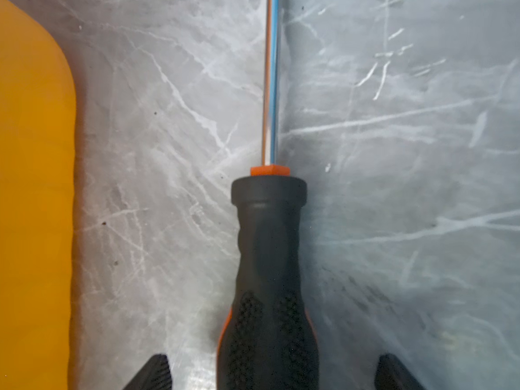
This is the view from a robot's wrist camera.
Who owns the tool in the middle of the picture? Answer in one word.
Unknown
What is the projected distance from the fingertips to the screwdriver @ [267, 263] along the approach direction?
0.3 inches forward.
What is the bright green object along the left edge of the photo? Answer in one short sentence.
The object along the left edge is yellow-orange, not green, and it isn't clear what it is.
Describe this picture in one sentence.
A screwdriver with a black and orange handle lies on a grey marble-patterned surface, with a yellow-orange object along the left edge and dark gripper tips at the bottom.
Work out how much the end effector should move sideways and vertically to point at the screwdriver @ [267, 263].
That's 0.1 inches left and 1.3 inches up.
